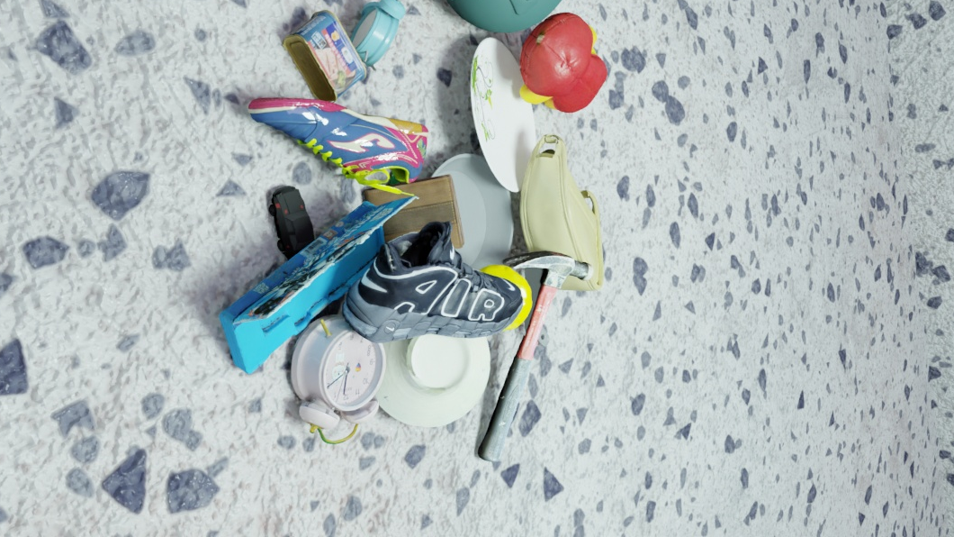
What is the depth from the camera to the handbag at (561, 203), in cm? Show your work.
Edge pixels: (548, 135), (570, 290)
Real size parallel to the image plane: about 24.5 cm
Size in the image = sqrt((570 - 548)^2 + (290 - 135)^2) = 157 px
Focal length: about 830 px
Depth = focal length * real size / size in the image = 830 * 24.5 / 157 = 129.5 cm
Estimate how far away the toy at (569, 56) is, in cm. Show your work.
Edge pixels: (564, 12), (565, 113)
Real size parallel to the image plane: about 15.0 cm
Size in the image = sqrt((565 - 564)^2 + (113 - 12)^2) = 101 px
Depth = focal length * real size / size in the image = 830 * 15.0 / 101 = 123.3 cm
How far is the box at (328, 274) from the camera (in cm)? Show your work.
Edge pixels: (229, 352), (411, 196)
Real size parallel to the image plane: about 27.9 cm
Size in the image = sqrt((411 - 229)^2 + (352 - 196)^2) = 240 px
Depth = focal length * real size / size in the image = 830 * 27.9 / 240 = 96.5 cm
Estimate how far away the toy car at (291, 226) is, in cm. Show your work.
Edge pixels: (279, 186), (296, 254)
Real size parallel to the image plane: about 8.4 cm
Size in the image = sqrt((296 - 279)^2 + (254 - 186)^2) = 70 px
Depth = focal length * real size / size in the image = 830 * 8.4 / 70 = 99.6 cm
